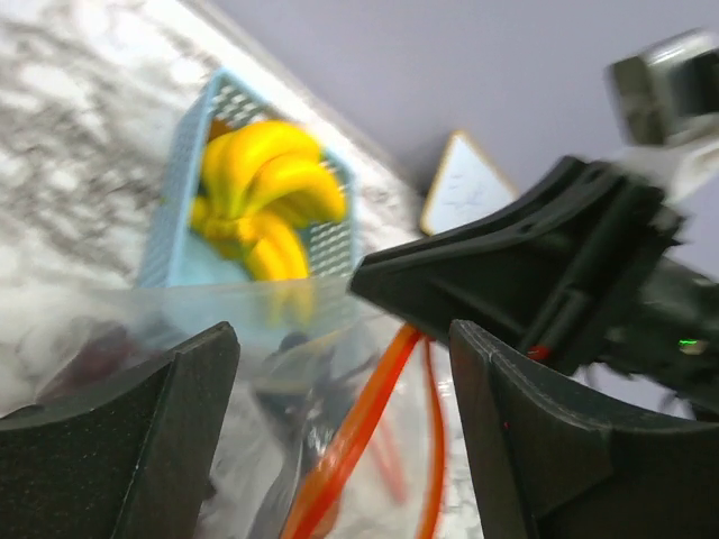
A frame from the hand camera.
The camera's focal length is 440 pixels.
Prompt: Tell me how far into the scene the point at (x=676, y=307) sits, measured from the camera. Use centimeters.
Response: around 18.1 cm

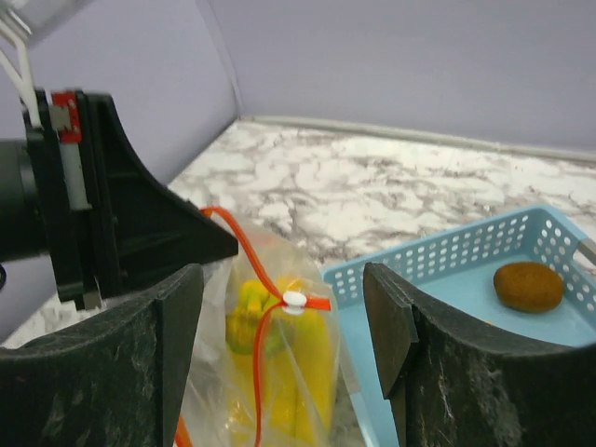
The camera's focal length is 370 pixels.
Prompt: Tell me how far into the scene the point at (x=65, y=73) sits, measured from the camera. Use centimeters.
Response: around 57.6 cm

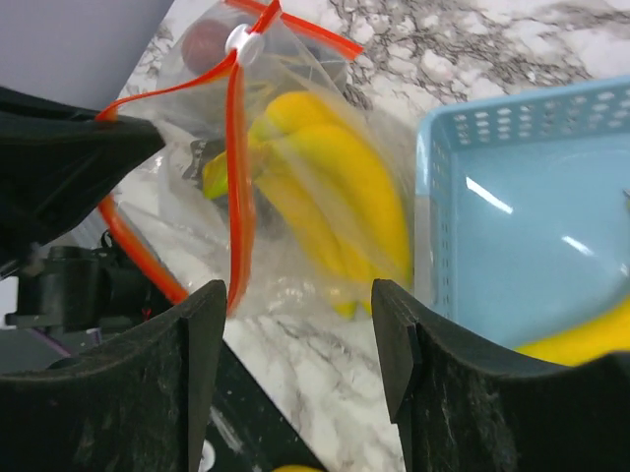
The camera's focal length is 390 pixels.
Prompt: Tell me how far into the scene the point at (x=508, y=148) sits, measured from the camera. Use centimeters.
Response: around 32.7 cm

